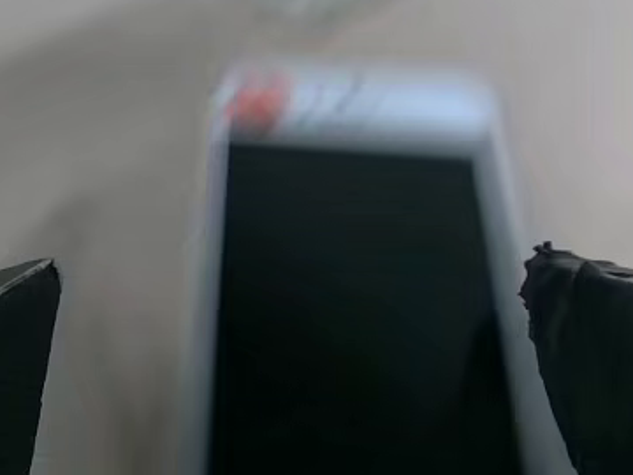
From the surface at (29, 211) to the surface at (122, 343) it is 32 mm.
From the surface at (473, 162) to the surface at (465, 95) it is 17 mm.
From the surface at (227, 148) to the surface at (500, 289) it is 53 mm.
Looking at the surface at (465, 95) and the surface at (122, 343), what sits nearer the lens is the surface at (122, 343).
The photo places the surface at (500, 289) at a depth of 115 mm.
